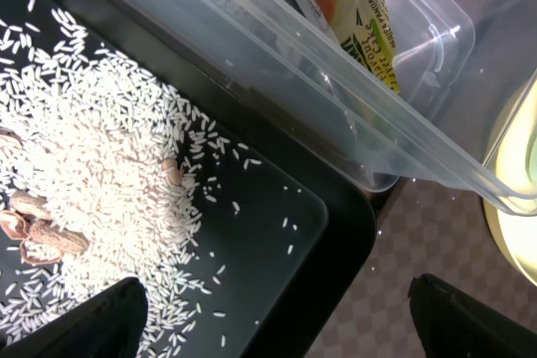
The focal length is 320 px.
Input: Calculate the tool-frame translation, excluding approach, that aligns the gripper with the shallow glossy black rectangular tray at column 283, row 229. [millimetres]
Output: The alignment correction needed for the shallow glossy black rectangular tray at column 283, row 229 in the tool frame is 5 mm to the right and 44 mm down.
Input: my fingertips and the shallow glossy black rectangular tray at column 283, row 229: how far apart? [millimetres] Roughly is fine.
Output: Straight-line range from the fingertips to the shallow glossy black rectangular tray at column 283, row 229: 107 mm.
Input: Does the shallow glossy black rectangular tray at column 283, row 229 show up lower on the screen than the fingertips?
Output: No.
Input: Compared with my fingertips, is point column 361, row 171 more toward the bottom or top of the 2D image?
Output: Point column 361, row 171 is nearer the top of the 2D image than the fingertips.
